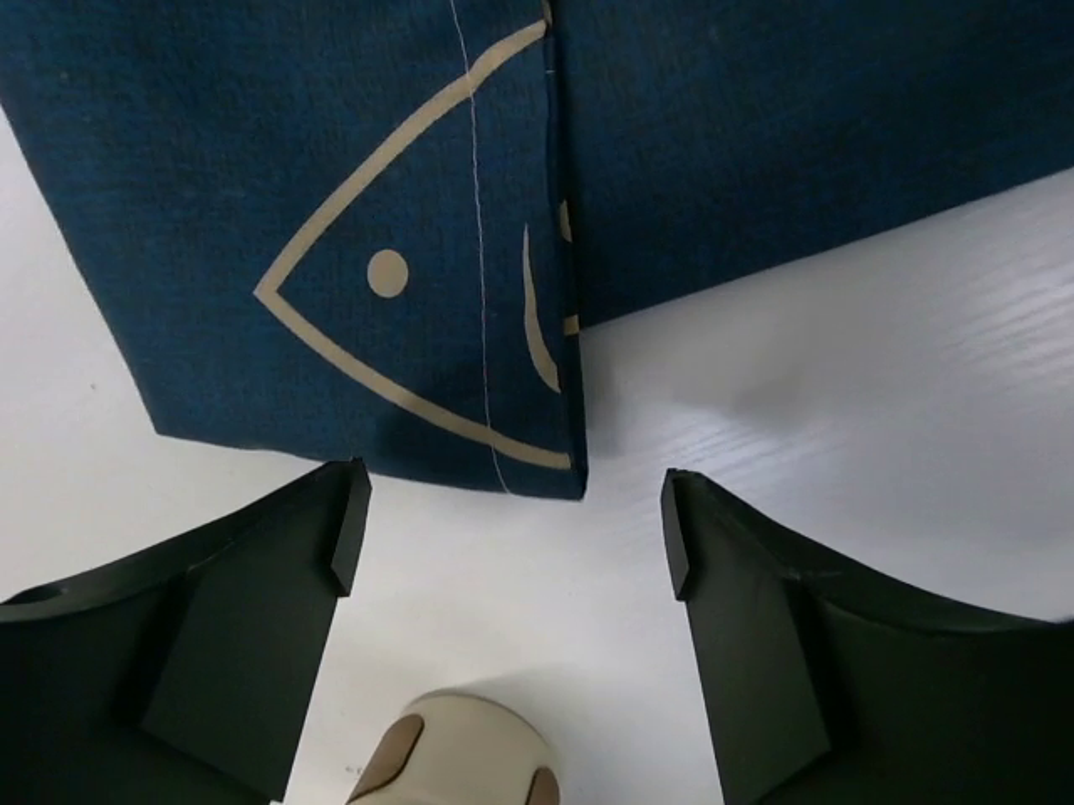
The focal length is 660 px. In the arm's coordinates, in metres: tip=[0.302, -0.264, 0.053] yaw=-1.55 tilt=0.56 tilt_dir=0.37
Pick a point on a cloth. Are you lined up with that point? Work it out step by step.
Cloth: at (348, 218)
Spot straight below the gripper: (528, 450)
Error right in the image ≈ -0.051 m
Error up in the image ≈ 0.054 m
Image right, in the arm's axes = (cos(yaw), sin(yaw)) = (cos(-1.55), sin(-1.55)) = (0.021, -1.000)
Image up, in the arm's axes = (-sin(yaw), cos(yaw)) = (1.000, 0.021)
Move = error right × image right + error up × image up = -0.051 × (0.021, -1.000) + 0.054 × (1.000, 0.021) = (0.053, 0.052) m
New position = tip + move = (0.302, -0.264) + (0.053, 0.052) = (0.355, -0.212) m
Distance to move = √(0.053² + 0.052²) = 0.074 m
Lined up (within 0.02 m)? 0.074 ≥ 0.02, so no
